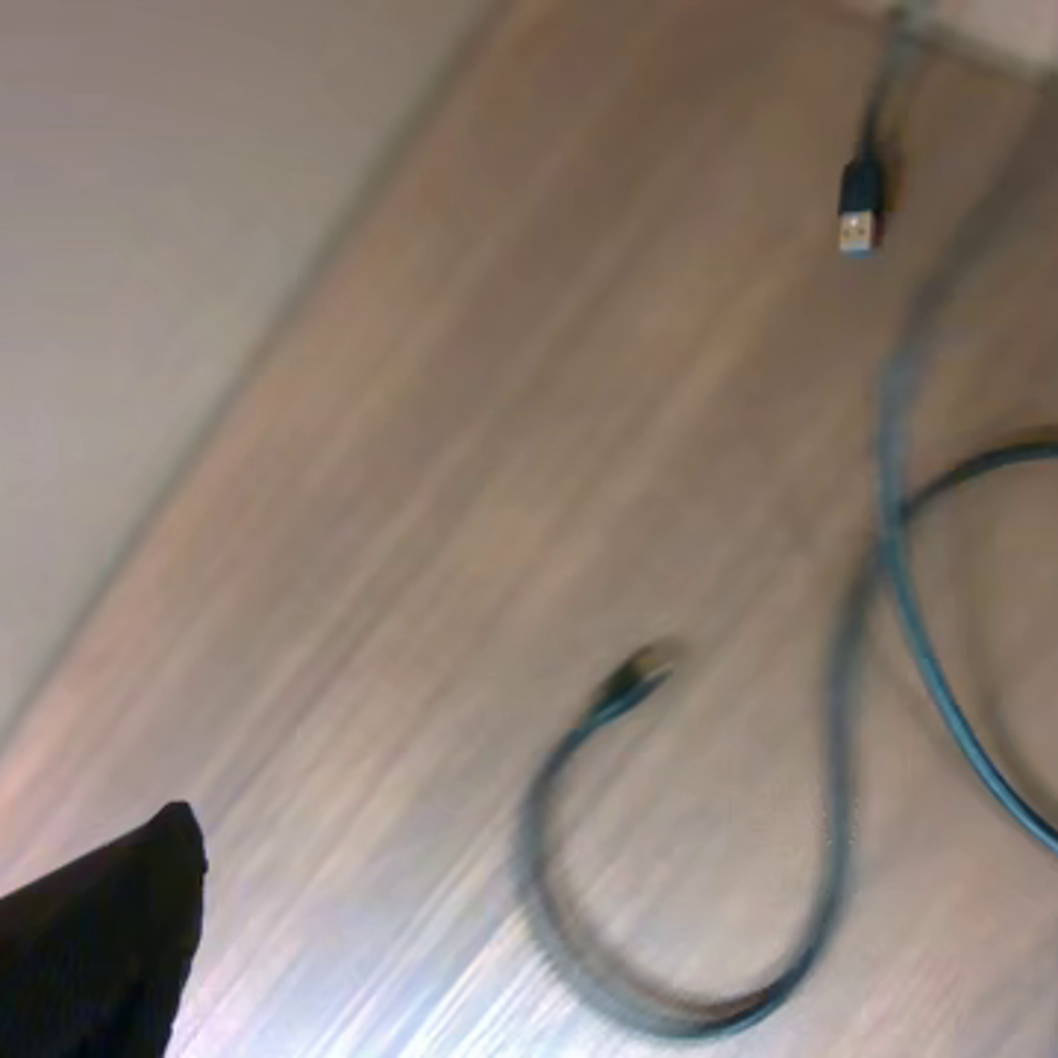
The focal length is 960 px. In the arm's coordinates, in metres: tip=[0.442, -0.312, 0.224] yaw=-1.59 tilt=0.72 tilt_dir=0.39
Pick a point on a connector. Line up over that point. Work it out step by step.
Connector: pixel (865, 174)
Going straight down, the gripper lands at: (899, 788)
Offset right in the image ≈ -0.002 m
Offset up in the image ≈ 0.214 m
Image right, in the arm's axes = (cos(yaw), sin(yaw)) = (cos(-1.59), sin(-1.59)) = (-0.019, -1.000)
Image up, in the arm's axes = (-sin(yaw), cos(yaw)) = (1.000, -0.019)
Move = offset right × image right + offset up × image up = -0.002 × (-0.019, -1.000) + 0.214 × (1.000, -0.019) = (0.214, -0.002) m
Goal = tip + move = (0.442, -0.312) + (0.214, -0.002) = (0.656, -0.314) m
Distance to move = √(0.214² + (-0.002)²) = 0.214 m
Lined up already (within 0.02 m)? 0.214 ≥ 0.02, so no
